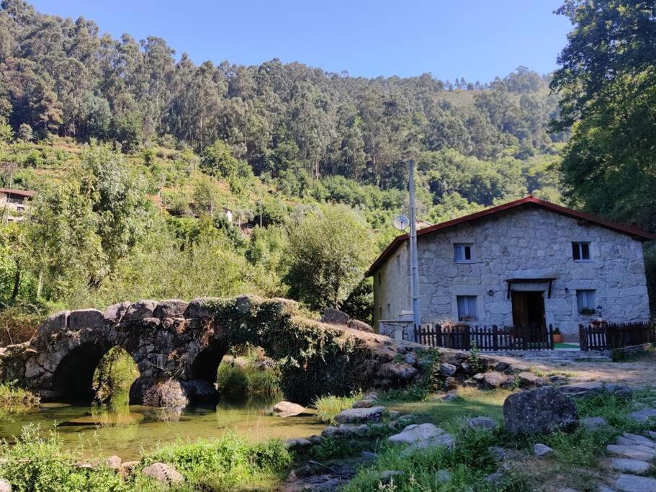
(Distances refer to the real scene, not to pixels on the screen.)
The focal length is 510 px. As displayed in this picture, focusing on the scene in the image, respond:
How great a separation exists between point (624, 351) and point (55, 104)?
83.7 m

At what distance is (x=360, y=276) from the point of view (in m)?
29.2

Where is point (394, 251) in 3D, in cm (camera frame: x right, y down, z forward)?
(292, 22, 2223)

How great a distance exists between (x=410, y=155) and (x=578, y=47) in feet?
184

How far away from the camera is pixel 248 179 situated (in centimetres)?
7248

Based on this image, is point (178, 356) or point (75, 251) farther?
point (75, 251)

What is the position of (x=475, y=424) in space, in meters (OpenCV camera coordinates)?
(1.77, 2.14, 6.12)

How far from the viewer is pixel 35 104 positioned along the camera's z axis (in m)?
76.6

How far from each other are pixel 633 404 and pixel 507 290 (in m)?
12.5

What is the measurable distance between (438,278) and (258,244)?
30461 mm

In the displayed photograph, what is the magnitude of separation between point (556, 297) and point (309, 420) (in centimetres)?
1237

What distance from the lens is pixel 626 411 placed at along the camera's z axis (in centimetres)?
652

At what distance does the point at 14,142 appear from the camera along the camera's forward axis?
231 feet

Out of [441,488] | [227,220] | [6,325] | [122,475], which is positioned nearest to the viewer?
[441,488]

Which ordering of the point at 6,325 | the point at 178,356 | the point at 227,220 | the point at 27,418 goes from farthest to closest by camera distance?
the point at 227,220 > the point at 6,325 > the point at 178,356 > the point at 27,418

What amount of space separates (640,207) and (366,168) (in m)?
58.6

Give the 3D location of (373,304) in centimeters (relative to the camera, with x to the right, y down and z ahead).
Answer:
(269, 347, 3018)

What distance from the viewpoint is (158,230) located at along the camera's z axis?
26921mm

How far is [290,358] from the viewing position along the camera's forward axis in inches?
527

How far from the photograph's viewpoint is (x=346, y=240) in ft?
94.6

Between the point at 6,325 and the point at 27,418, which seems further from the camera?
the point at 6,325

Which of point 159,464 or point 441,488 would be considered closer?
point 441,488

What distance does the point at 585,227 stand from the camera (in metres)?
19.8
